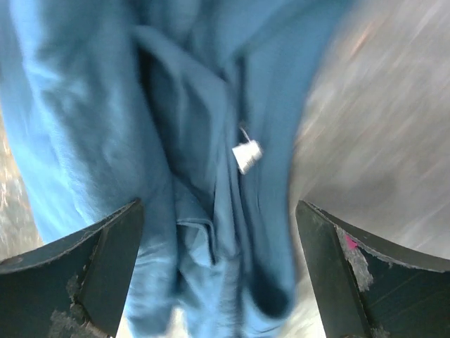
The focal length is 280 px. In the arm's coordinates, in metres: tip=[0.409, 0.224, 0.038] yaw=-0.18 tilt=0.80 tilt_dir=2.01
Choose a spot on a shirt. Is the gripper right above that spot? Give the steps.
Shirt: at (190, 183)
Spot straight below the gripper: (225, 205)
Offset right in the picture ≈ -0.024 m
Offset up in the picture ≈ 0.009 m
Picture right, in the arm's axes = (cos(yaw), sin(yaw)) = (cos(-0.18), sin(-0.18)) = (0.984, -0.179)
Picture up, in the arm's axes = (-sin(yaw), cos(yaw)) = (0.179, 0.984)
Move = offset right × picture right + offset up × picture up = -0.024 × (0.984, -0.179) + 0.009 × (0.179, 0.984) = (-0.022, 0.013) m
New position = tip + move = (0.409, 0.224) + (-0.022, 0.013) = (0.387, 0.237) m
Distance to move = √((-0.022)² + 0.013²) = 0.026 m
Lined up (within 0.02 m)? 0.026 ≥ 0.02, so no
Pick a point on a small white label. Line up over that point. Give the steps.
Small white label: at (247, 154)
Spot straight below the gripper: (225, 205)
Offset right in the picture ≈ 0.009 m
Offset up in the picture ≈ 0.028 m
Picture right, in the arm's axes = (cos(yaw), sin(yaw)) = (cos(-0.18), sin(-0.18)) = (0.984, -0.179)
Picture up, in the arm's axes = (-sin(yaw), cos(yaw)) = (0.179, 0.984)
Move = offset right × picture right + offset up × picture up = 0.009 × (0.984, -0.179) + 0.028 × (0.179, 0.984) = (0.014, 0.026) m
New position = tip + move = (0.409, 0.224) + (0.014, 0.026) = (0.423, 0.250) m
Distance to move = √(0.014² + 0.026²) = 0.030 m
Lined up before the move (within 0.02 m)? 0.030 ≥ 0.02, so no
